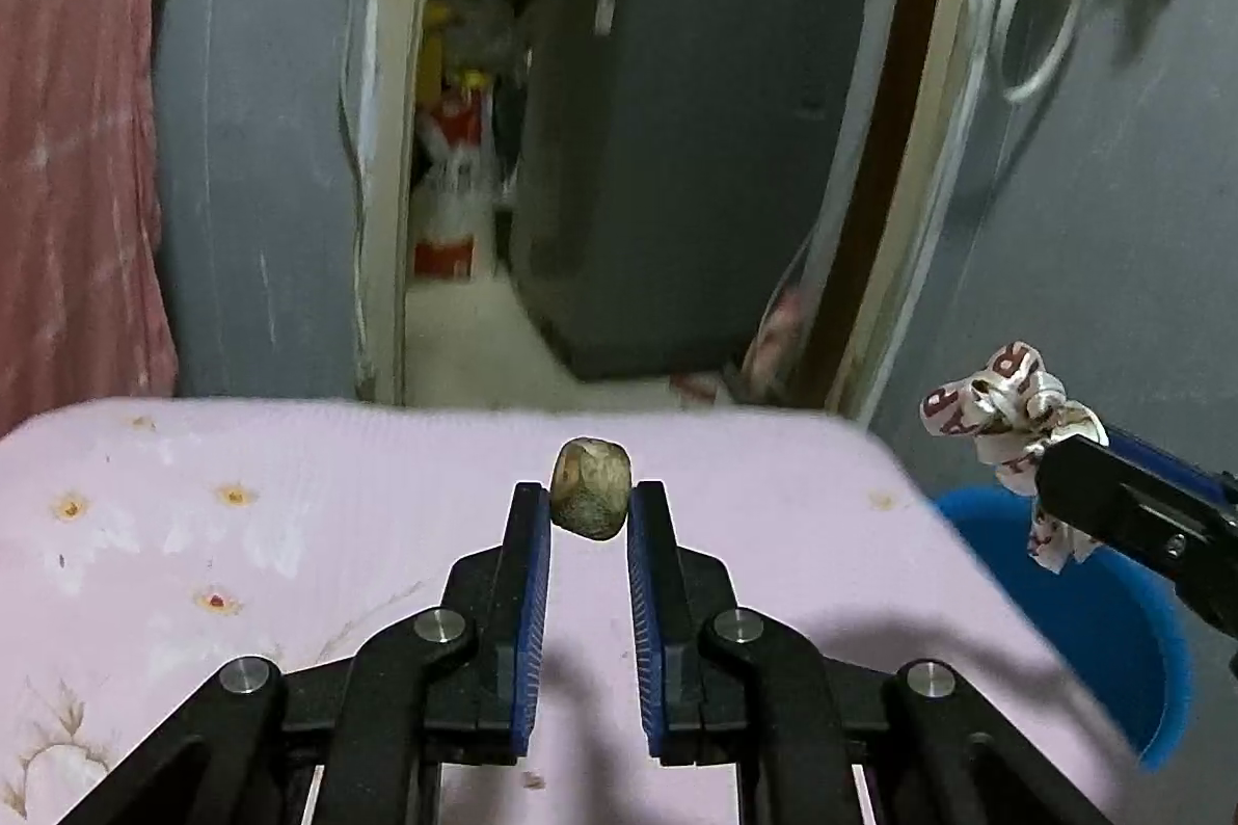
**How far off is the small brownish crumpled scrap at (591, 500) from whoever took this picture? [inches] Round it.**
5

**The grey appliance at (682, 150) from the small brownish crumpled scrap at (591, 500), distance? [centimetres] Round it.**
102

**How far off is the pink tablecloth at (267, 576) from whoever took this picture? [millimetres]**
186

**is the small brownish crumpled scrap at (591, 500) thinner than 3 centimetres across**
yes

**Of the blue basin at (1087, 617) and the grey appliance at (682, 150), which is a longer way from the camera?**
grey appliance

